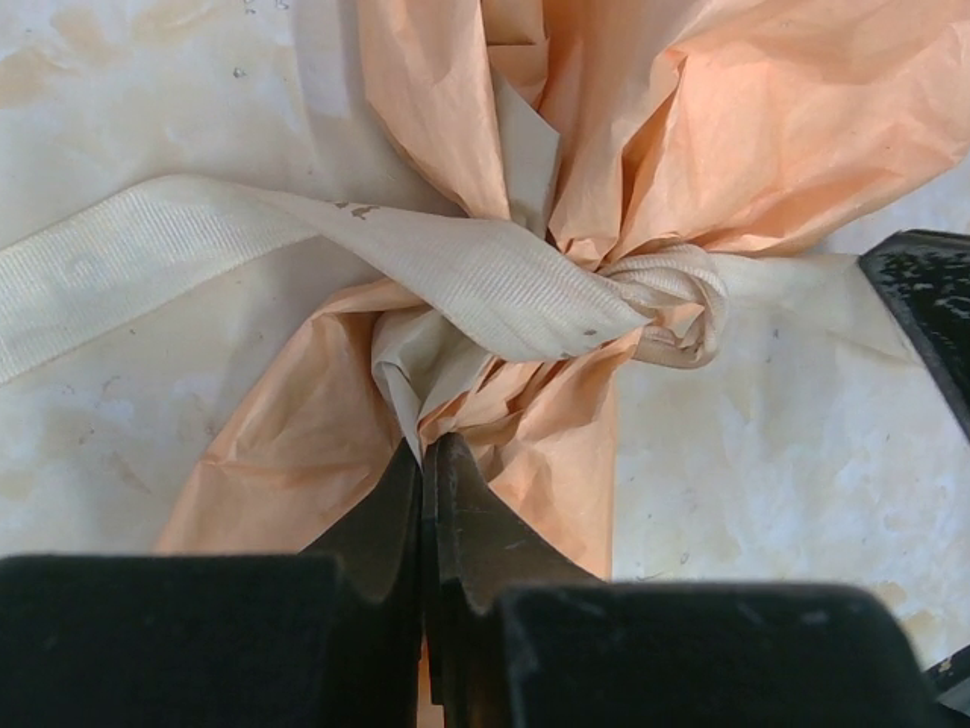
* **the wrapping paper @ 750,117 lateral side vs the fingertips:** Right.
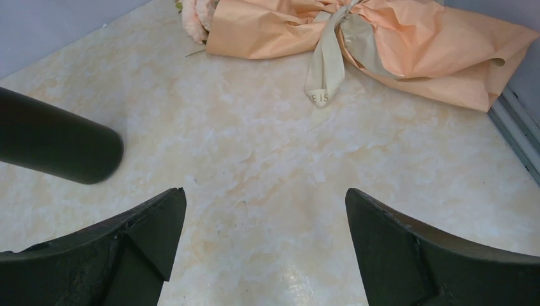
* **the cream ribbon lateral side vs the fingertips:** Right.
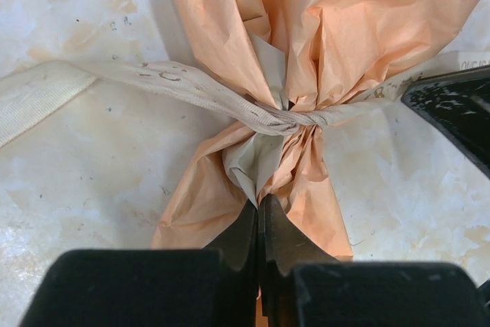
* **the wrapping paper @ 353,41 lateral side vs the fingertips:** Right.
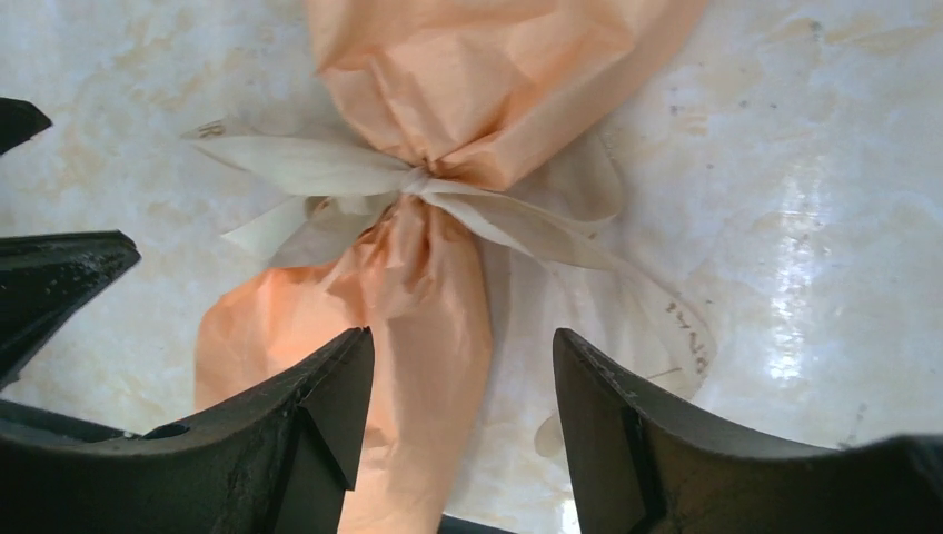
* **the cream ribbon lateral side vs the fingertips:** Left.
